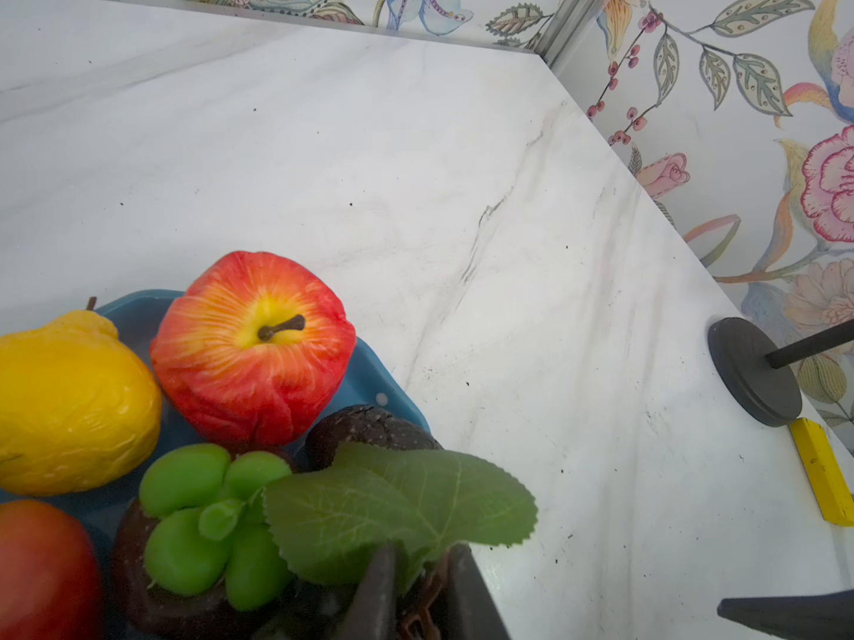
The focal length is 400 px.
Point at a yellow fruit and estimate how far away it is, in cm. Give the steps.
Location: (48, 401)
Endpoints: (21, 332), (77, 490)
Apparent span = √((77 - 21)² + (490 - 332)²) = 168 px
Actual span ≈ 5.0 cm
Distance = focal length × actual span / apparent span = 400 × 5.0 / 168 = 11.9 cm
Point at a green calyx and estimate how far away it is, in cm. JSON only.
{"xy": [202, 490], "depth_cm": 11.5}
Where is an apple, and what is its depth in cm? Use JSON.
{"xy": [253, 345], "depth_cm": 13.0}
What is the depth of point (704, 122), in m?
0.512
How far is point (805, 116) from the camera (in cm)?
44.4
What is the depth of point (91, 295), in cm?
18.6
